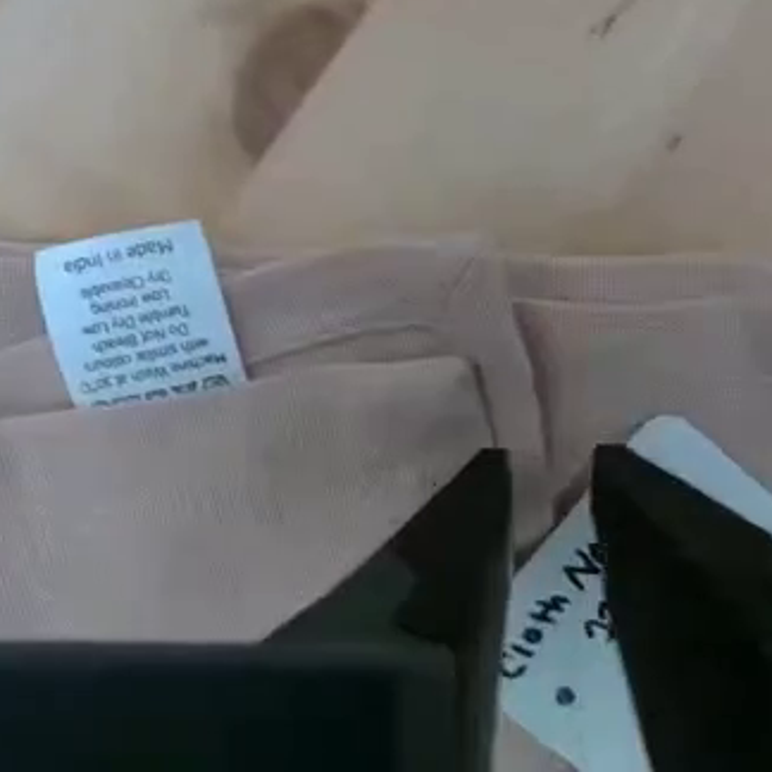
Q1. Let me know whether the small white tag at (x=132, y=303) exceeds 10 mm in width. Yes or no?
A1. Yes.

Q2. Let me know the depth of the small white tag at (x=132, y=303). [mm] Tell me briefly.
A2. 113 mm.

